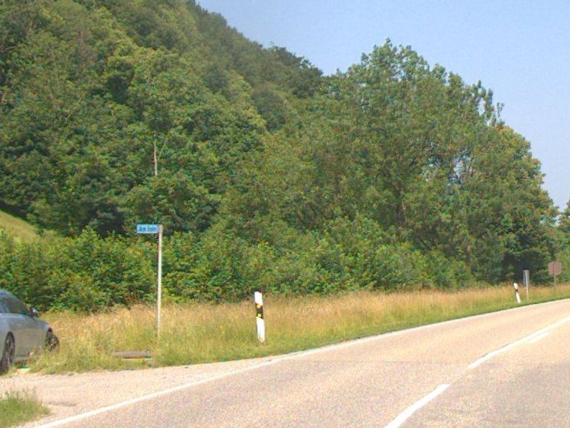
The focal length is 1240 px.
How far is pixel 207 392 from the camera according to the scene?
16.3m

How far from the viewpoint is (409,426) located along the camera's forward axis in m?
12.5

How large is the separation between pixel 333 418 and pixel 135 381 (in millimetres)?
6523

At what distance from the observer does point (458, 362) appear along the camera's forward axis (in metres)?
20.7

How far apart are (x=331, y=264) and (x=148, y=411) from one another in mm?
56705

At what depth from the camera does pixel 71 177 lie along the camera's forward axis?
76082 millimetres

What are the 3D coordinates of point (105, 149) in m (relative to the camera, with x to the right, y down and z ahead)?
(-10.43, -3.59, 75.44)

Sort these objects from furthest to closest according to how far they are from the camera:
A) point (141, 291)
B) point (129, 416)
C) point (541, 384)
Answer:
point (141, 291) → point (541, 384) → point (129, 416)

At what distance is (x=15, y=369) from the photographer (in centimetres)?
2244

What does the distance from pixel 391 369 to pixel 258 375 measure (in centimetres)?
224

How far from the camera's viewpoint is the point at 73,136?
76486mm

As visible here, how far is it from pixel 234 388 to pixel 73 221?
60248mm

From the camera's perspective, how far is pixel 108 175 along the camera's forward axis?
74509mm

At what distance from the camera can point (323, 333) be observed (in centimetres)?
2880

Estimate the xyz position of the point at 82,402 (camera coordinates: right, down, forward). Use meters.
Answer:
(-2.54, 2.28, 16.14)

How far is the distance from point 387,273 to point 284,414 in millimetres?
61113

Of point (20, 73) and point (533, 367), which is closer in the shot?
point (533, 367)

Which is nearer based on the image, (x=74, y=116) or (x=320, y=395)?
(x=320, y=395)

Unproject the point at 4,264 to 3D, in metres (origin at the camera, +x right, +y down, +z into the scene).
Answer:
(-11.18, 1.99, 51.95)

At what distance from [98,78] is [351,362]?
5878 cm

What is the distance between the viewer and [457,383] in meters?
17.0

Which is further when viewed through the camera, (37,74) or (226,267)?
(37,74)

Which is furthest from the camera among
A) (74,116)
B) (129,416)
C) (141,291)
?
(74,116)
